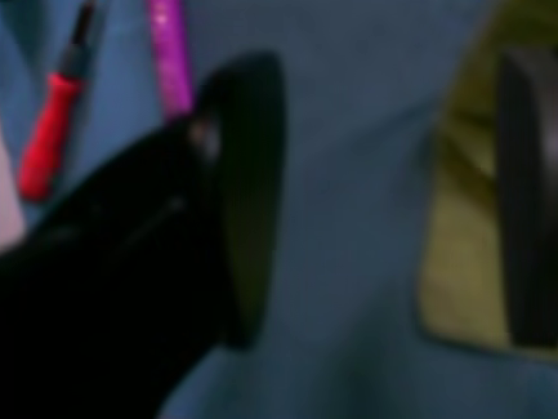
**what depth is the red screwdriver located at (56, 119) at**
about 16.0in

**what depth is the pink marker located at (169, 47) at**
about 12.6in

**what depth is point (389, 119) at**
about 9.4in

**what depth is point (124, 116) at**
about 14.6in

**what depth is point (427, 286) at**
about 9.2in

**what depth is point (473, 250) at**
about 8.6in

